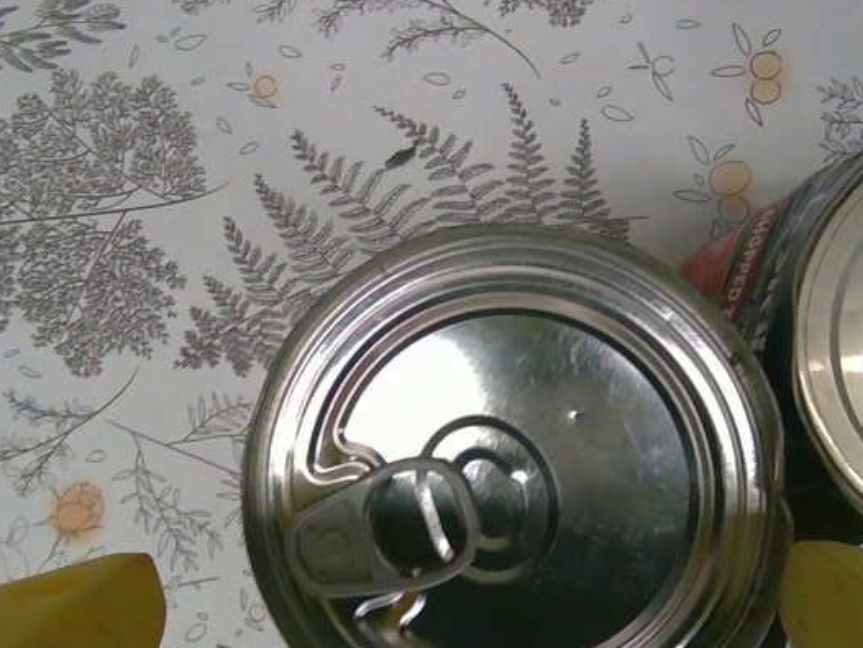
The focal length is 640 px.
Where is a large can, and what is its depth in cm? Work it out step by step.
Location: (520, 525)
Edge pixels: (246, 482), (780, 482)
Size in pixels = 780 - 246 = 534 px
Physical size ≈ 8.5 cm
Distance from the camera = focal length × physical size / size in pixels = 640 × 8.5 / 534 = 10.2 cm
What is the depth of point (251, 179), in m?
0.22
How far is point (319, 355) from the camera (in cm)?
10.3
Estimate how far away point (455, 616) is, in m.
0.10
